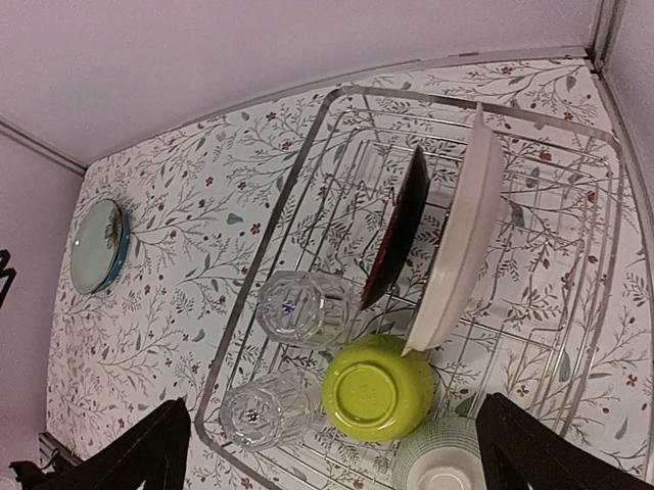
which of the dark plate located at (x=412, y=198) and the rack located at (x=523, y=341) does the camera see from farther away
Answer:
the rack
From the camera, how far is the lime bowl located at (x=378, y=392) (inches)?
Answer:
about 11.1 inches
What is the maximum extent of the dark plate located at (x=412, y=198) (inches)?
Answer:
about 4.7 inches
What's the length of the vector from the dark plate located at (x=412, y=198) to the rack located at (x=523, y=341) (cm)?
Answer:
about 20.3 centimeters
